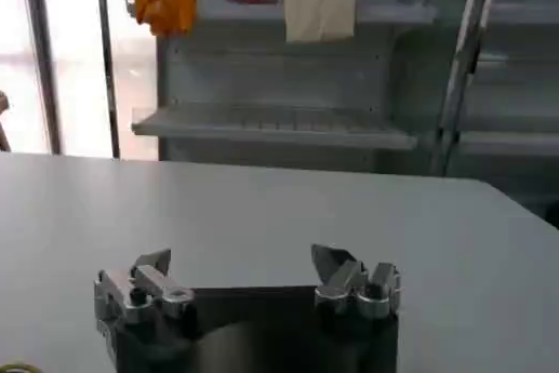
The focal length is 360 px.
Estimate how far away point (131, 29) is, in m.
1.648
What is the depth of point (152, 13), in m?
1.041
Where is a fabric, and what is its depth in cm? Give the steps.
Pixel: (319, 1)
Endpoints: (284, 14), (355, 8)
Size in pixels = √((355 − 284)² + (14 − 8)²) = 71 px
Actual size ≈ 19.7 cm
Distance = focal length × actual size ÷ size in pixels = 360 × 19.7 ÷ 71 = 99.9 cm
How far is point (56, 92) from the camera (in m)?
1.832
